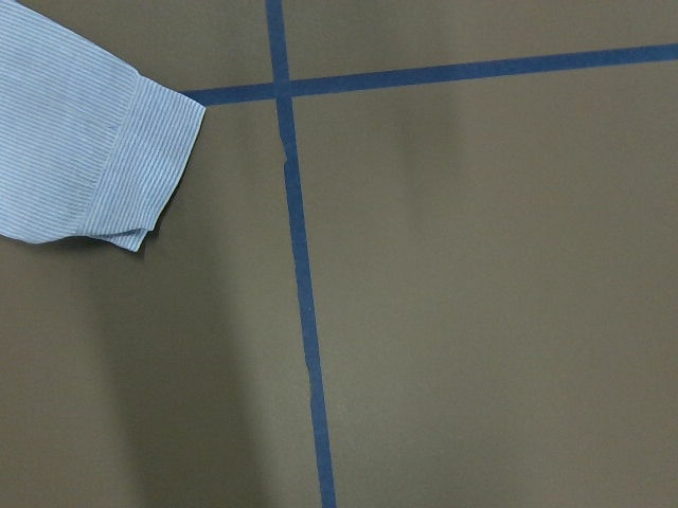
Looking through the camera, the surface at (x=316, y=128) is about 0.308 m away.
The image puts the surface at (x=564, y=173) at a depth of 0.318 m.
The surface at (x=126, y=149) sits 0.301 m from the camera.
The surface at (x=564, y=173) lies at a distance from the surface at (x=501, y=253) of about 0.066 m.
